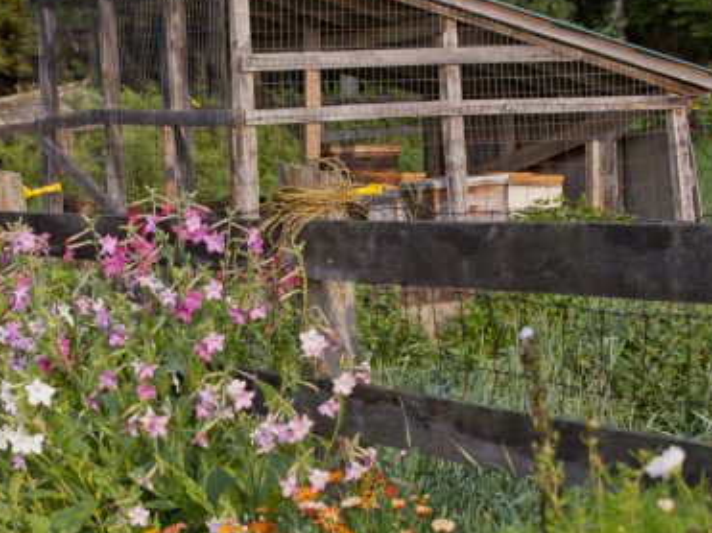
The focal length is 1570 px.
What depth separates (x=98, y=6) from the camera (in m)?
14.4

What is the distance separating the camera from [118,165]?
13.9m

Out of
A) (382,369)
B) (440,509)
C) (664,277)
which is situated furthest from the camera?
(382,369)

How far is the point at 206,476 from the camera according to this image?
13.8 ft

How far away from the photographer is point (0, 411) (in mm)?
4557

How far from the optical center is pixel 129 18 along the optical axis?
48.2 ft

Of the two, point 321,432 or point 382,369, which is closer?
point 321,432

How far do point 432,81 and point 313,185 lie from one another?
11.0 m

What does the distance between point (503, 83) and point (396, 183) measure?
1.98 metres

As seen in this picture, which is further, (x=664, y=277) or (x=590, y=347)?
(x=590, y=347)

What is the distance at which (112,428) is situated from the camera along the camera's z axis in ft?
14.3

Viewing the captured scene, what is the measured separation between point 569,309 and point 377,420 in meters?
2.68

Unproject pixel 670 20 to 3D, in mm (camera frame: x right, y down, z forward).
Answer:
(6767, -5304, 33764)

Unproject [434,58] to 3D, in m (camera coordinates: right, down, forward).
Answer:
(0.68, -1.81, 13.60)

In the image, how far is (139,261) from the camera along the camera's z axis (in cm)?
483

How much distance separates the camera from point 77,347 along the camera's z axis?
4737 mm

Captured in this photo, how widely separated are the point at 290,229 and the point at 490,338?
278 cm

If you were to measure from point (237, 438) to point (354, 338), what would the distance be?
591 millimetres

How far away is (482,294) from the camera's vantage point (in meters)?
7.68

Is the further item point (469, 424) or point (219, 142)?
point (219, 142)

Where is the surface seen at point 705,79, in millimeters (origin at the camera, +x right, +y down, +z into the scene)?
(3210, -1720, 14445)

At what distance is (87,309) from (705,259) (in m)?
2.04

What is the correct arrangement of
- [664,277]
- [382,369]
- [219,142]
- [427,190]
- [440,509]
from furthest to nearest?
[219,142] > [427,190] > [382,369] > [440,509] > [664,277]
